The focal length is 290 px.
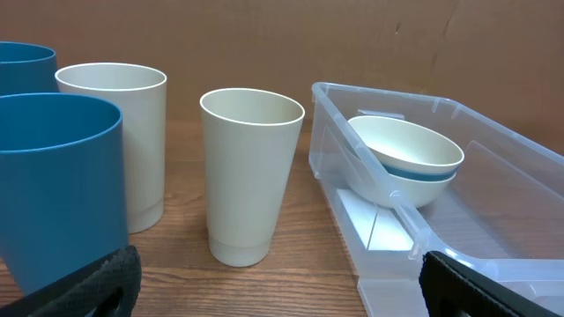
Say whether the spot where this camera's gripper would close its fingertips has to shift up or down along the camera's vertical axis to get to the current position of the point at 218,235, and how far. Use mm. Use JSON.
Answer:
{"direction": "down", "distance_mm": 42}

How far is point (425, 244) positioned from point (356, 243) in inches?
6.00

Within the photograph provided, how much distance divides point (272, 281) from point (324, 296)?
5.4cm

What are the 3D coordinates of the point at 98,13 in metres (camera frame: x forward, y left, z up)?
(0.486, 0.317, 0.251)

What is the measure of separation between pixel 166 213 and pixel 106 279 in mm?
294

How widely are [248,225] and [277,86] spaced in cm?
37.9

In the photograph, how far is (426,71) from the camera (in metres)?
0.59

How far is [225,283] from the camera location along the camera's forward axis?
0.28 m

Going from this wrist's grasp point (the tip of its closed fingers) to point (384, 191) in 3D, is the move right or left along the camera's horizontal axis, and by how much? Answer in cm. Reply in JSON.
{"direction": "right", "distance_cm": 8.1}

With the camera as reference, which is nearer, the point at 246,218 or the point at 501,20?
the point at 246,218

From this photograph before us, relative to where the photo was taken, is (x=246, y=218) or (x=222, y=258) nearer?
(x=246, y=218)

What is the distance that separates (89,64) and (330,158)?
1.004 ft

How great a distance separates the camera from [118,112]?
207 mm

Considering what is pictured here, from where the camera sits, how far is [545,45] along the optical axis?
58.6cm

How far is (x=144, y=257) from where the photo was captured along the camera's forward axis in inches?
11.51

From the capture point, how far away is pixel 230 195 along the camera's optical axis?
0.25 meters

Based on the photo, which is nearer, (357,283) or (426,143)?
(357,283)

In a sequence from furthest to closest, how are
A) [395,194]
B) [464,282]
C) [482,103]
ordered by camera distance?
[482,103], [395,194], [464,282]

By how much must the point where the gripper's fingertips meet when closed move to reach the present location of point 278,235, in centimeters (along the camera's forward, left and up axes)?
(25.3, 0.4, -5.9)

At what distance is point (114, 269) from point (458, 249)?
0.41 meters

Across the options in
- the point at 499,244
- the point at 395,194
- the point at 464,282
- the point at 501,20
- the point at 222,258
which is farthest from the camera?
the point at 501,20

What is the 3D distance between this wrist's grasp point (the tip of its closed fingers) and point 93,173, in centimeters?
14.9

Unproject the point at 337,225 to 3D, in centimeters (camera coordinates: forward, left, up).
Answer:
(37.8, -7.2, -8.8)

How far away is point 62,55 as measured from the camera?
51.5 cm

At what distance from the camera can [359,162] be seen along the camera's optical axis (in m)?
0.28

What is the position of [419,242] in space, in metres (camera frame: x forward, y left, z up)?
(0.175, -0.084, -0.051)

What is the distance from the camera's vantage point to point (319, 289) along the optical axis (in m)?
0.29
